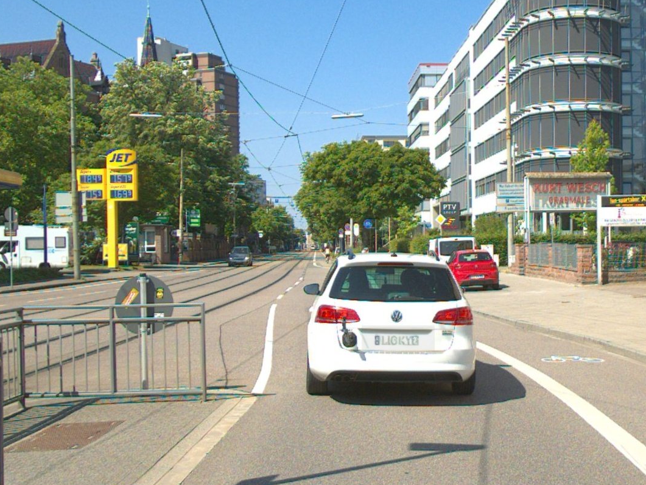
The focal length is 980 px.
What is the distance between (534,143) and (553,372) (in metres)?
59.6

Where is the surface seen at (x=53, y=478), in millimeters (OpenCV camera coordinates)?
(-1763, 1483, 6686)

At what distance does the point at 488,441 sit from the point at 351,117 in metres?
45.9

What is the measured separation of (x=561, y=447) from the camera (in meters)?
7.40

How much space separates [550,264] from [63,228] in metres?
37.1

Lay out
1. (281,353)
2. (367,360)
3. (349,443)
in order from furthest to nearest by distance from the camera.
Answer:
(281,353) > (367,360) > (349,443)

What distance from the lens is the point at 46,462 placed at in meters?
7.42

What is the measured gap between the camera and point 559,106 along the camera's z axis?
68.1m

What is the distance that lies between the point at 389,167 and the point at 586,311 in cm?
5154

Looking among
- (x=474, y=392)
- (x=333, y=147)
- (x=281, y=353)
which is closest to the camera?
(x=474, y=392)

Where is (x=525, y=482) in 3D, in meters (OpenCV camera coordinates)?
(1.33, 1.51, 6.38)

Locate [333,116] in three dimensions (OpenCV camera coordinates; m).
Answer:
(0.55, -6.35, 52.08)

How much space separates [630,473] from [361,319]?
3.34m

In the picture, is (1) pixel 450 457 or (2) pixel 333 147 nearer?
(1) pixel 450 457

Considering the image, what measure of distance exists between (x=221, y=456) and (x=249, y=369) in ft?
16.5

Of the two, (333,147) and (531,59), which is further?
(333,147)

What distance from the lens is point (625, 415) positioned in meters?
8.77

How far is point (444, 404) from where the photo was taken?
31.4ft

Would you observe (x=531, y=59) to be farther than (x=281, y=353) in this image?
Yes

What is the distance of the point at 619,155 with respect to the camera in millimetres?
68719

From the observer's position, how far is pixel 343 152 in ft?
253

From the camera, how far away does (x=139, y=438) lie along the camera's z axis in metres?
8.02

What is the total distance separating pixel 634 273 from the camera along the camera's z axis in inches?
1285
